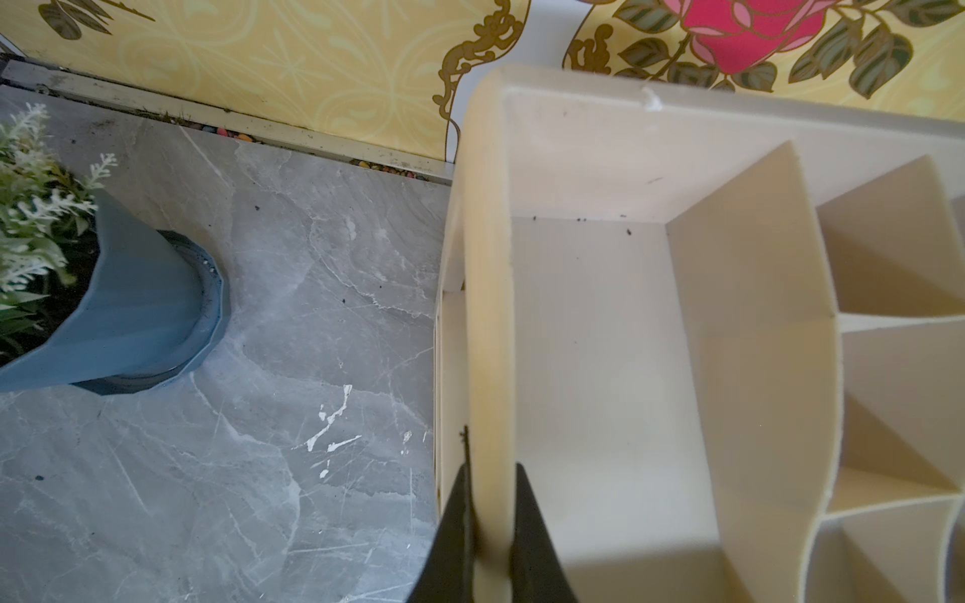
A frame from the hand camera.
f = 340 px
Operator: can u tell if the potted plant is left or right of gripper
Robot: left
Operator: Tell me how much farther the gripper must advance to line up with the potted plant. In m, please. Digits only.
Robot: 0.115
